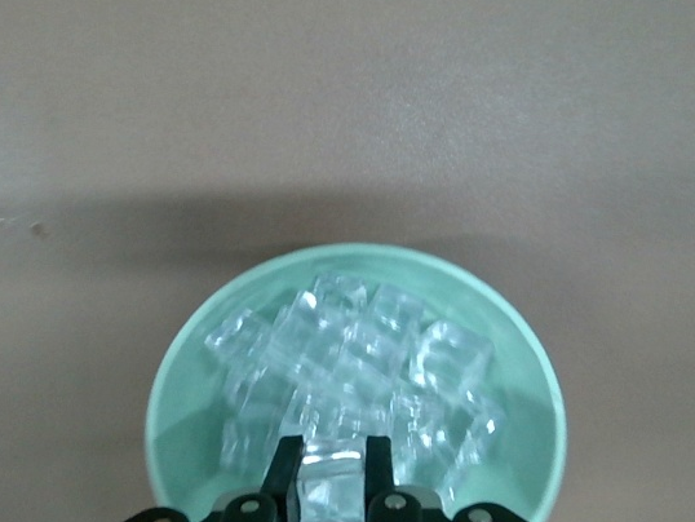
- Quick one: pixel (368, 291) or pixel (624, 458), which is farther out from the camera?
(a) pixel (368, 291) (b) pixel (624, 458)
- b
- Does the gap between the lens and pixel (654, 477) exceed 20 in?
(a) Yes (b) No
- b
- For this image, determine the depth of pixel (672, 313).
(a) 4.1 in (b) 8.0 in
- b
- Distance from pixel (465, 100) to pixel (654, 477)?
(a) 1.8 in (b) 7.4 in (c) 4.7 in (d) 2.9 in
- b
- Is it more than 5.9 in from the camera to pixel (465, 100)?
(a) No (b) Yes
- b
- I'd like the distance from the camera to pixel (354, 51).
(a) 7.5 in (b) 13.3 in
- a
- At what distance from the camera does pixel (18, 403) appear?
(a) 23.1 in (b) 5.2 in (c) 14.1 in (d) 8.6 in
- d
